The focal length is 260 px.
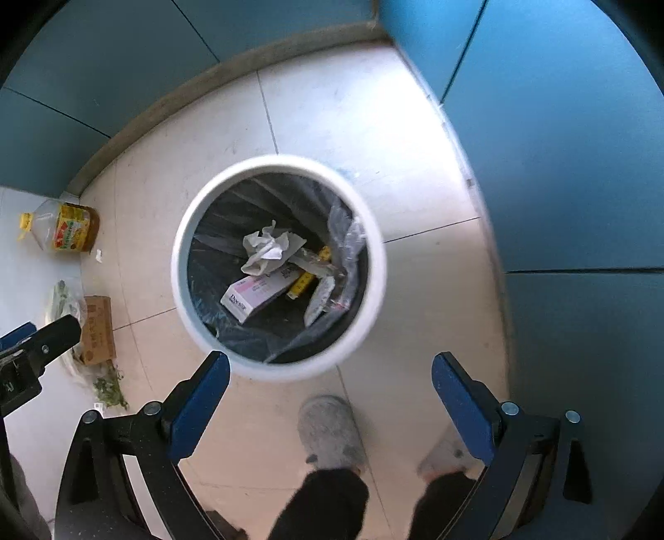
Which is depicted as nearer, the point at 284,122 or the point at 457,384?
the point at 457,384

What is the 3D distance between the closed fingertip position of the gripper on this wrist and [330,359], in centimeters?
12.5

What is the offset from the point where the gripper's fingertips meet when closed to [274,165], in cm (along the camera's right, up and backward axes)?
(-5.9, 15.2, -11.0)

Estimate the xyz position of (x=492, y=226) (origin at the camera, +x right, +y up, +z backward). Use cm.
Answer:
(30.0, 9.8, -40.2)

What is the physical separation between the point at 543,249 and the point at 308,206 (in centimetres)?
32.4

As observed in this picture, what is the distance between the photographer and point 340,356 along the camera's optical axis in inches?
9.61

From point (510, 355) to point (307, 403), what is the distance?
46.3 cm

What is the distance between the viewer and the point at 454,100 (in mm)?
340

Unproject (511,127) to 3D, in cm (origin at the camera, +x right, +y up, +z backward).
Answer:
(24.1, 20.3, -23.4)

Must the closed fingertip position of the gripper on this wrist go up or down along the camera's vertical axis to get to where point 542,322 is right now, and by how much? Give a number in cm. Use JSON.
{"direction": "down", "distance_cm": 3.0}

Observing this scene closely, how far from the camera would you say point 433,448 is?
48.5cm

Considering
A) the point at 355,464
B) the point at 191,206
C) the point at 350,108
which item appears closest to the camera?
the point at 191,206

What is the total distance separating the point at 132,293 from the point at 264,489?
686 millimetres

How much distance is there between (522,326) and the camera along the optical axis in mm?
369

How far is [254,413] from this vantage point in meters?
0.534

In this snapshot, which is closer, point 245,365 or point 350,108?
point 245,365

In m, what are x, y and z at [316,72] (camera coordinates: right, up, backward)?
(-0.036, 0.515, -0.486)

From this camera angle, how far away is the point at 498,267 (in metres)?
0.440

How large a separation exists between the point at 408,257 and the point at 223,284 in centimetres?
33.9

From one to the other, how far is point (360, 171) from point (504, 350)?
501mm

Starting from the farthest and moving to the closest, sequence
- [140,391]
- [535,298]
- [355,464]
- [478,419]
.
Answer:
[140,391] → [355,464] → [535,298] → [478,419]

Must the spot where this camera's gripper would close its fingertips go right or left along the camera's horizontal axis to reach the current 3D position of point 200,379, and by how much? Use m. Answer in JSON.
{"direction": "left", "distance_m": 0.051}

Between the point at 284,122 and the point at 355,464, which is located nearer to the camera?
the point at 355,464

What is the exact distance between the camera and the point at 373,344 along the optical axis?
497mm

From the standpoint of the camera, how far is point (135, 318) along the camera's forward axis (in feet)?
1.864

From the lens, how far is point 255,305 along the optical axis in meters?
0.320

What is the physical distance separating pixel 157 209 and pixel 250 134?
31.4 centimetres
